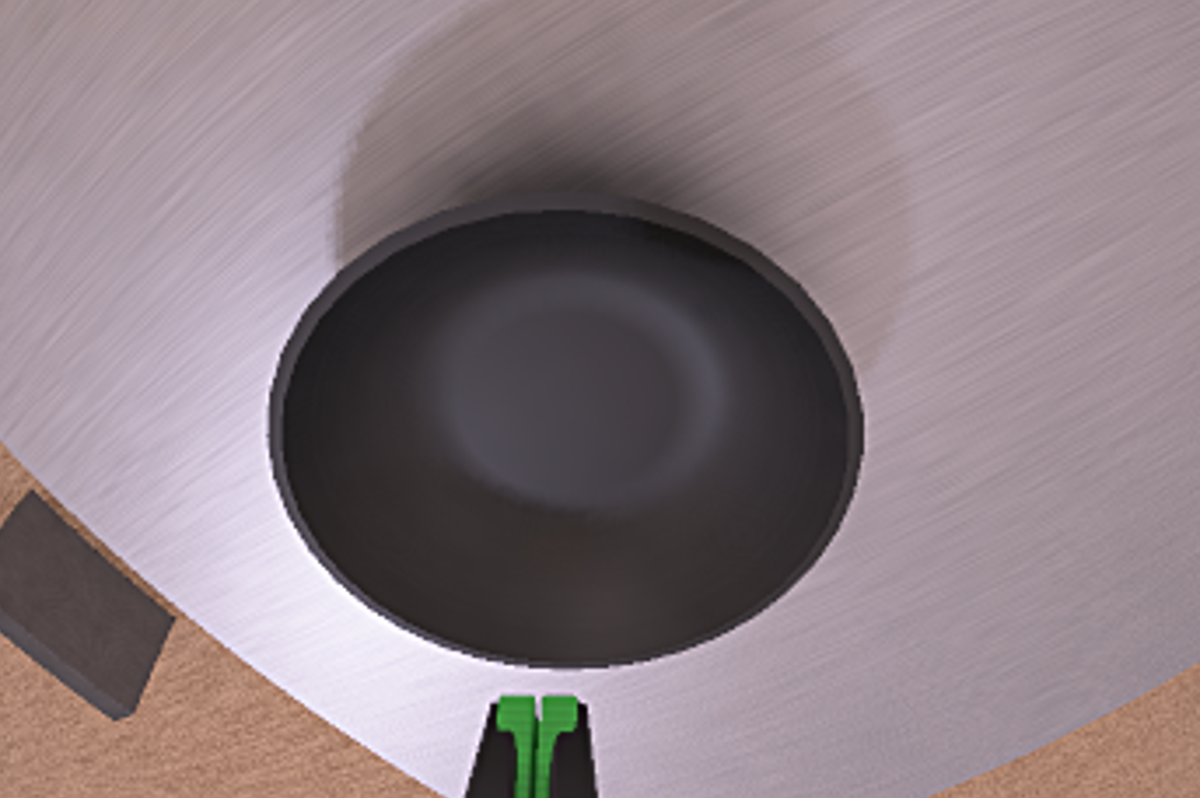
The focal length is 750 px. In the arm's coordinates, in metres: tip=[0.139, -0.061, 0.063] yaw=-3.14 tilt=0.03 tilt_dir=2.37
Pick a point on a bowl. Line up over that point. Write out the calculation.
Bowl: pixel (565, 432)
Going straight down, the gripper lands at: (551, 449)
Offset right in the image ≈ 0.003 m
Offset up in the image ≈ 0.005 m
Image right, in the arm's axes = (cos(yaw), sin(yaw)) = (cos(-3.14), sin(-3.14)) = (-1.000, -0.002)
Image up, in the arm's axes = (-sin(yaw), cos(yaw)) = (0.002, -1.000)
Move = offset right * image right + offset up * image up = 0.003 * (-1.000, -0.002) + 0.005 * (0.002, -1.000) = (-0.003, -0.005) m
Target = tip + move = (0.139, -0.061) + (-0.003, -0.005) = (0.136, -0.066) m
Distance to move = sqrt((-0.003)^2 + (-0.005)^2) = 0.006 m
Lined up before moving (within 0.02 m)? 0.006 < 0.02, so yes
